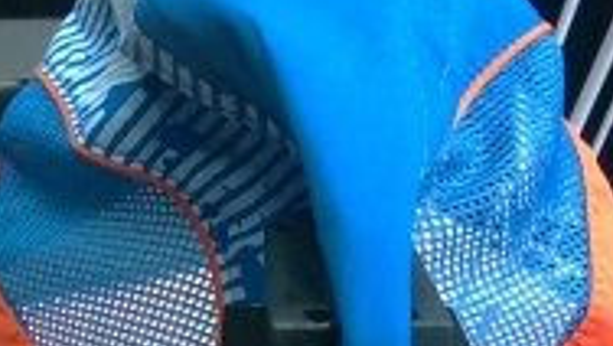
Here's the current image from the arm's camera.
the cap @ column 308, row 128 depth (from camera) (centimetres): 9.5
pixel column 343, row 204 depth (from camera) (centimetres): 9.0
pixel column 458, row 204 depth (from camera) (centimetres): 12.2
